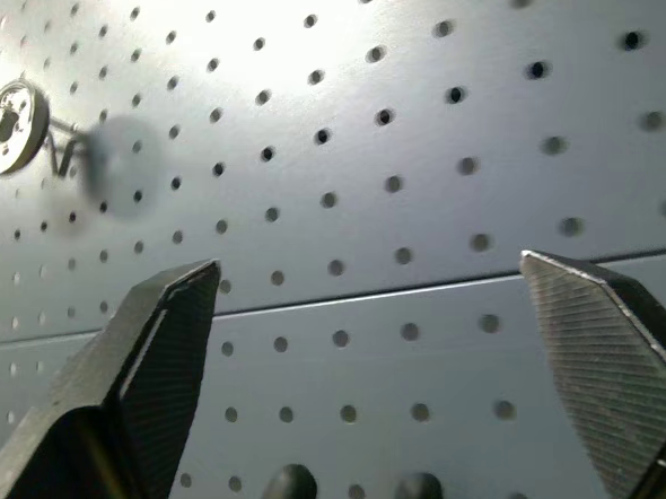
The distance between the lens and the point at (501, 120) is 14.7 centimetres.
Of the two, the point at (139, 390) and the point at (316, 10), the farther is the point at (316, 10).
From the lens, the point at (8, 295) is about 25.1 centimetres away.
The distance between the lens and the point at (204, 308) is 8.8 centimetres.
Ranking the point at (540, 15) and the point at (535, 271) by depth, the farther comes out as the point at (540, 15).
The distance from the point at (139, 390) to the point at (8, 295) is 24.6 centimetres.
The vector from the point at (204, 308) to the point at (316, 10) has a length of 14.8 centimetres.
